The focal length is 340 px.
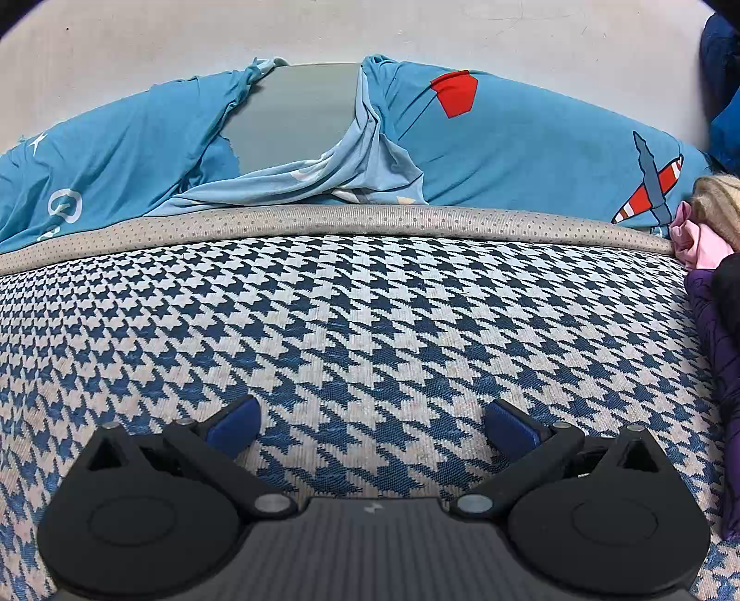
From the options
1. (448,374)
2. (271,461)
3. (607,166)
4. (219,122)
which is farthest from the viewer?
(607,166)

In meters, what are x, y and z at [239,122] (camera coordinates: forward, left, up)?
(0.292, 0.135, 0.203)

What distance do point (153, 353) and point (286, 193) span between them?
0.195 metres

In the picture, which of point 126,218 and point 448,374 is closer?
point 448,374

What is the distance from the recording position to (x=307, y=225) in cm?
30.0

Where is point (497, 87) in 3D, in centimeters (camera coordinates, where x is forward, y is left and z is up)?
(30.1, -14.1, 26.0)

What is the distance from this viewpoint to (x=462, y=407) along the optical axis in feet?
0.519

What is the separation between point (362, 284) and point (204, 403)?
0.426 ft

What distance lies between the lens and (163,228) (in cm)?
29.4

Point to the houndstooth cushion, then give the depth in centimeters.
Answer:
(351, 315), 20.9 centimeters

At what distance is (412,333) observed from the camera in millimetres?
199

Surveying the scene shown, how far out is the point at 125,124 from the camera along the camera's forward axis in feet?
0.896

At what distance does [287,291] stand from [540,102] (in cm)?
35.3

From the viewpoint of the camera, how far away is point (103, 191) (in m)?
0.294

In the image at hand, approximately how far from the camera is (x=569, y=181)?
33.1 centimetres

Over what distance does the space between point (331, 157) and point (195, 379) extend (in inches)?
9.22

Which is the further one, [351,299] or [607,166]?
[607,166]

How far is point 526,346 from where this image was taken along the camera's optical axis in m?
0.191

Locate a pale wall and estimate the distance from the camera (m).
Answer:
(323, 33), 0.309 m
